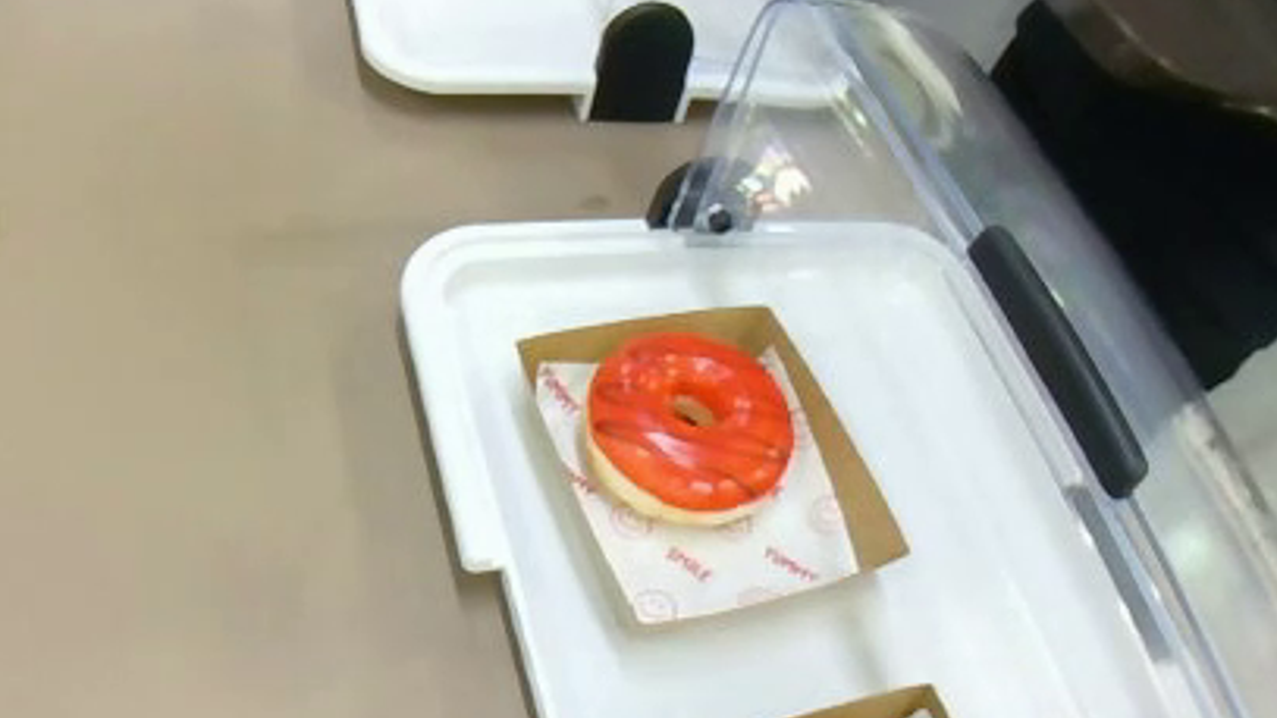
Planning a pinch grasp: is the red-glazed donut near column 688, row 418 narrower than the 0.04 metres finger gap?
no
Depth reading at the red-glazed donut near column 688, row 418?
0.476 metres
